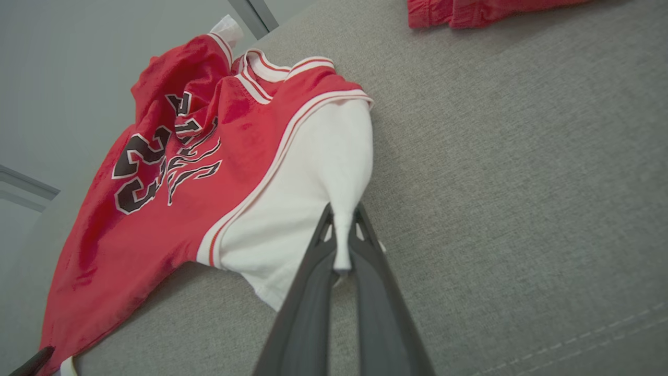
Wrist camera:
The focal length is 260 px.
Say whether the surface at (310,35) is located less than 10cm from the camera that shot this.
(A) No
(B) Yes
(A)
